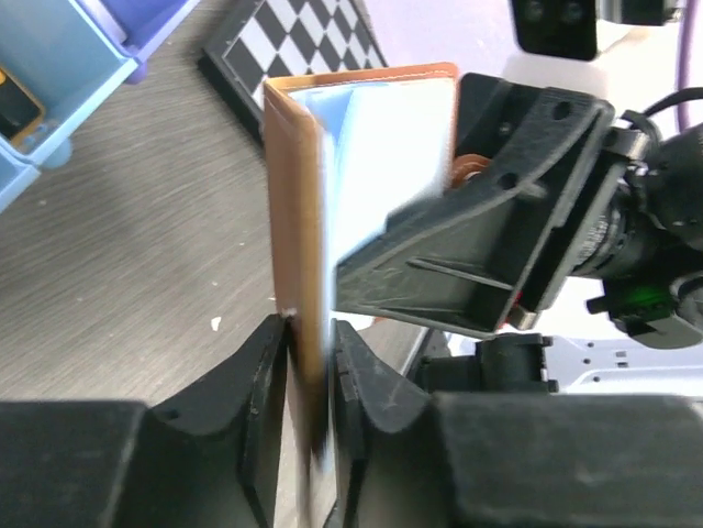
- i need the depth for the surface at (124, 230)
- 10.6 inches
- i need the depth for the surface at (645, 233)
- 10.0 inches
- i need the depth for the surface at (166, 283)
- 11.3 inches
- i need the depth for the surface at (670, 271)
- 10.6 inches
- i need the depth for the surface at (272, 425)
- 3.7 inches
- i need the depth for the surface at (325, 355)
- 4.4 inches
